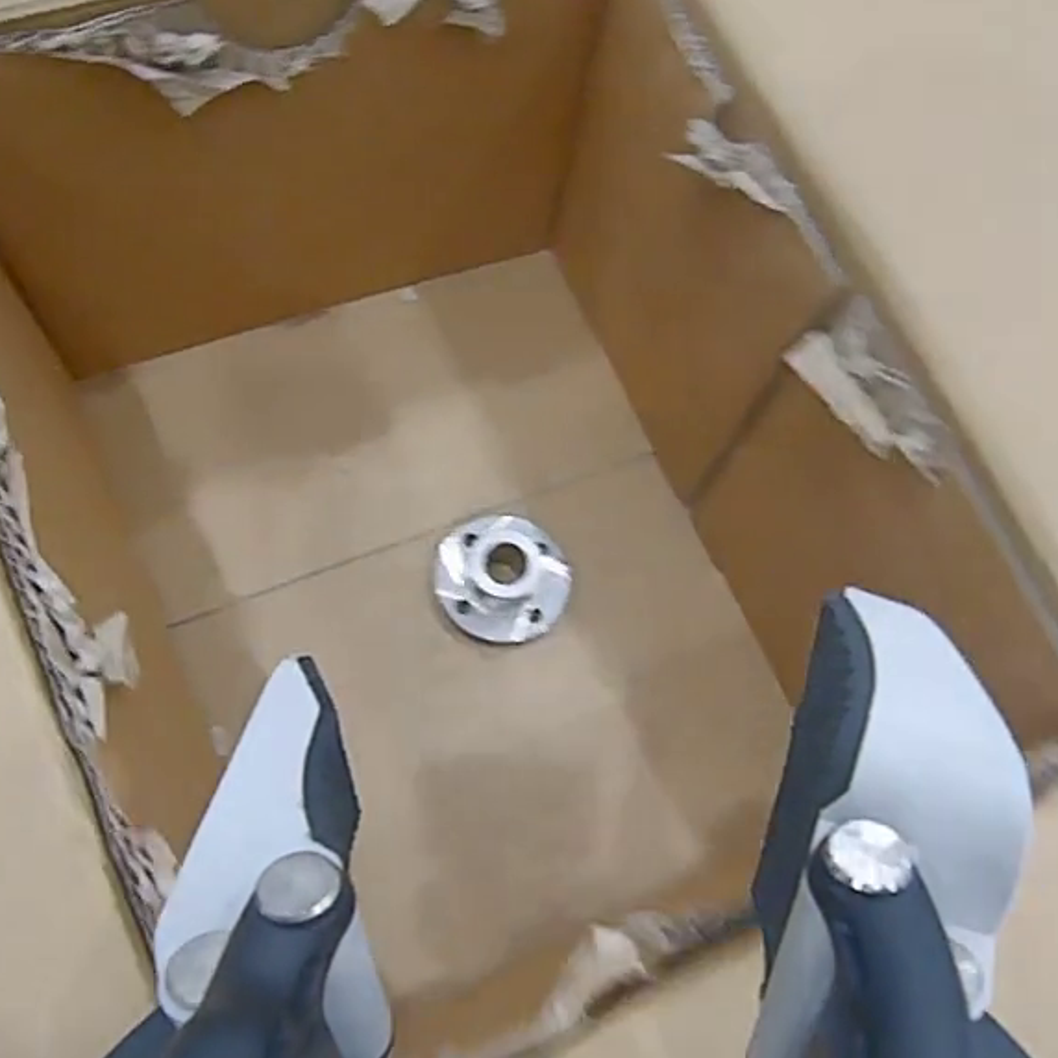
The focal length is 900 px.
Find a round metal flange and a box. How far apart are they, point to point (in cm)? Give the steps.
Round metal flange: pixel (500, 574), depth ≈ 37.8 cm
Box: pixel (278, 180), depth ≈ 31.8 cm
Gap across the image ≈ 15.9 cm
Depth gap = 37.8 - 31.8 = 6.0 cm
Total distance = √(gap across the image² + depth gap²) = √(15.9² + 6.0²) = 17.0 cm
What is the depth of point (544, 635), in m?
0.377
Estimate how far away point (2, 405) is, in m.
0.229
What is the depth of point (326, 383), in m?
0.391
